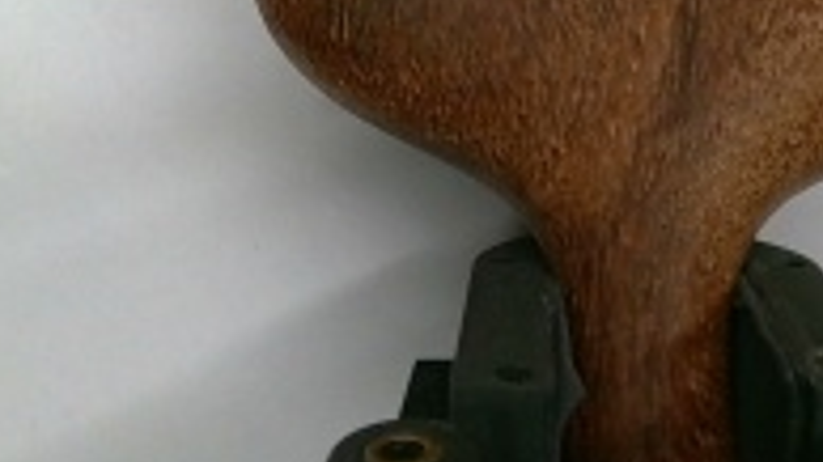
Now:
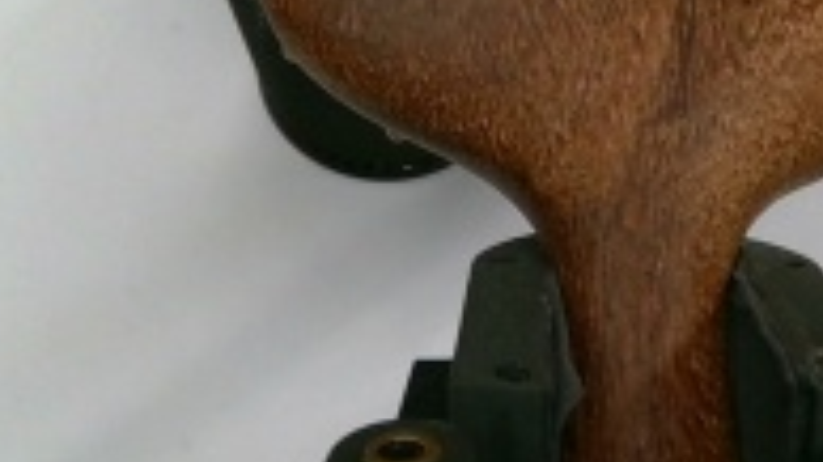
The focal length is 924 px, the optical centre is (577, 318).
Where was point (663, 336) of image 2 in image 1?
moved
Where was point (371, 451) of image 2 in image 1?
on the gripper
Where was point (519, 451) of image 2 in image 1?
on the gripper
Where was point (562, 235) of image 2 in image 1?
on the gripper
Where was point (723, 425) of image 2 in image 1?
on the gripper
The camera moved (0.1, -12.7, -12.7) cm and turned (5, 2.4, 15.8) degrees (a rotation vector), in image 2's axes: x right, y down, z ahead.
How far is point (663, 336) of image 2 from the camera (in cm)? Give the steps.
Same point in image 1: it moved, so can't triangulate
Depth by eye ≈ 10.0 cm
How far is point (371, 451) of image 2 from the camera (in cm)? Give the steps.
Same point in image 1: it moves with the camera, so can't triangulate
Depth by eye ≈ 7.5 cm
